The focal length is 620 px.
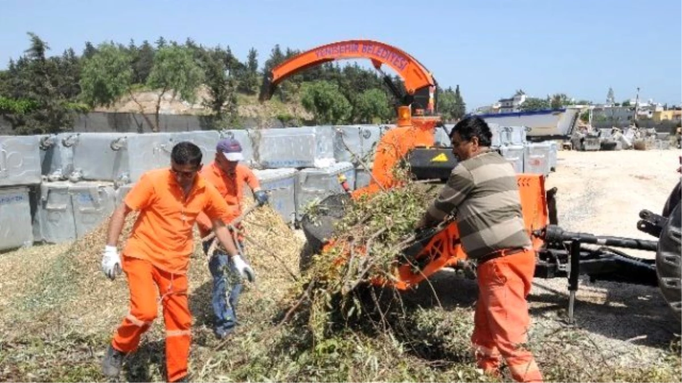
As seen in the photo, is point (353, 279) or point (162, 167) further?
point (162, 167)

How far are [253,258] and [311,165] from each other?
170 inches

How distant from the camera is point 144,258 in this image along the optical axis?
411cm

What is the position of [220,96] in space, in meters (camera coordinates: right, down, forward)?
(-9.02, -7.09, 46.09)

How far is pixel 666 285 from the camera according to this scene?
4633 mm

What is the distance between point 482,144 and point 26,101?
37773 millimetres

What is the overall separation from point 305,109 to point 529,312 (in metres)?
46.5

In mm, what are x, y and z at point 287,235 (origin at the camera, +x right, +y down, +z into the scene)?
(-710, 586, 8156)

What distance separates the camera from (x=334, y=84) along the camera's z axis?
1955 inches

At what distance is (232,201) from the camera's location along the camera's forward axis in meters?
5.49

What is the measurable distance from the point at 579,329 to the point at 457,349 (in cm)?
136

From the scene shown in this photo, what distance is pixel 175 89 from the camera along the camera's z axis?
4747 centimetres

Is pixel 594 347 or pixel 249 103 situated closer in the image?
pixel 594 347

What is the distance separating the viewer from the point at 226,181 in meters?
5.45

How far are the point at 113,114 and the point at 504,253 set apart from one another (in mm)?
33702

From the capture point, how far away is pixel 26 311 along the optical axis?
6008 millimetres

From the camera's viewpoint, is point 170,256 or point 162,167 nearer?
point 170,256

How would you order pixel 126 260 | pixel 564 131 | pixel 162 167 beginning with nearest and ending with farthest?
pixel 126 260, pixel 162 167, pixel 564 131

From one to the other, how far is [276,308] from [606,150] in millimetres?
30690

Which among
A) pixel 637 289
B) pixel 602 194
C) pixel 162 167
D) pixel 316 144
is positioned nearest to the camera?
pixel 637 289

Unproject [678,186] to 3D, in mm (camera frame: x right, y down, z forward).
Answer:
(3057, -41, 5594)

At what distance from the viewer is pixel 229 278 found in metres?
5.14

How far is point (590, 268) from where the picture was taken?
18.1 feet
